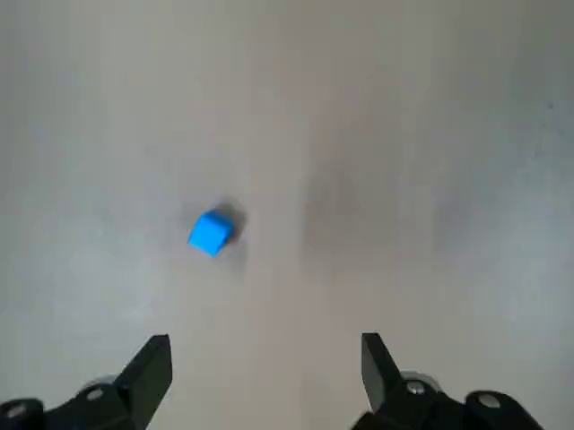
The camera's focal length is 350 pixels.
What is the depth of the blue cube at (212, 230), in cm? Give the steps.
Actual size ≈ 2.6 cm
Opposite edges: (202, 249), (221, 215)
Apparent size = √((221 - 202)² + (249 - 215)²) = 39 px
Depth = focal length · actual size / apparent size = 350 · 2.6 / 39 = 23.3 cm
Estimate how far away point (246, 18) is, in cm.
21.0
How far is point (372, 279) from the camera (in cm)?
23.5
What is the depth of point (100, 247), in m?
0.24
